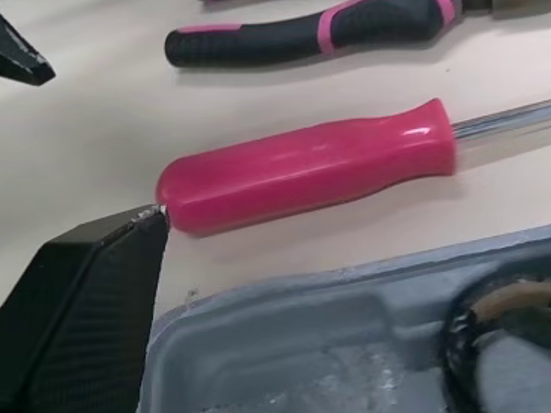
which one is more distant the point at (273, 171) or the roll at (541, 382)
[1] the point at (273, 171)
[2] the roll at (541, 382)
1
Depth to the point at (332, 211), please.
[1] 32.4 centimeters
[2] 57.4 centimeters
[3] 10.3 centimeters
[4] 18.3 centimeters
4
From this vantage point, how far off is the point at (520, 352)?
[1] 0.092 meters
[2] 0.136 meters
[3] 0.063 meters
2
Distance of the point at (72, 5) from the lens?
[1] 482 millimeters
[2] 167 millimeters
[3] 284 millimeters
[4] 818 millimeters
3
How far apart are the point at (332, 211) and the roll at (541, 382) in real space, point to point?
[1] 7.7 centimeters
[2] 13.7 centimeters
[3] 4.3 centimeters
1
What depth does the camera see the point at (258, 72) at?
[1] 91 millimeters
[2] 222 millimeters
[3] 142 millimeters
2
